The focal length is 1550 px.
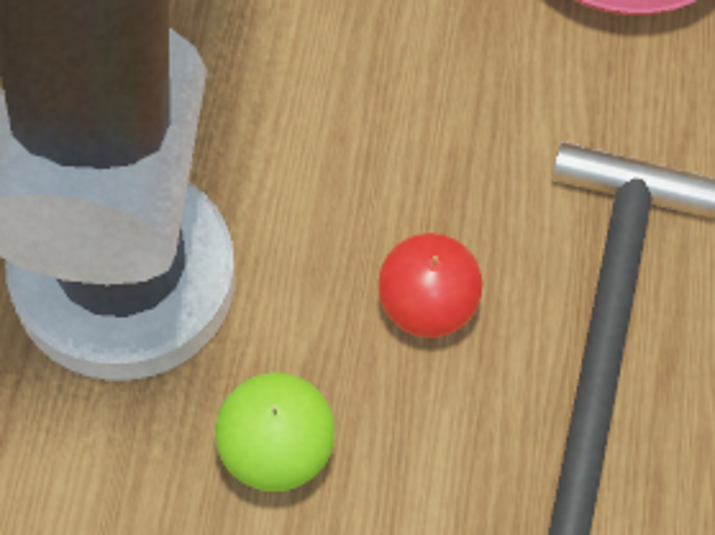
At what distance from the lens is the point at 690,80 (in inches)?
41.93

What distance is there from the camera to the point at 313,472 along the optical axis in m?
0.899

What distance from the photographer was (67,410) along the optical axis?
949 mm

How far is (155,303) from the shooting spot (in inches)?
36.88

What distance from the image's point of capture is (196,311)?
0.941 m
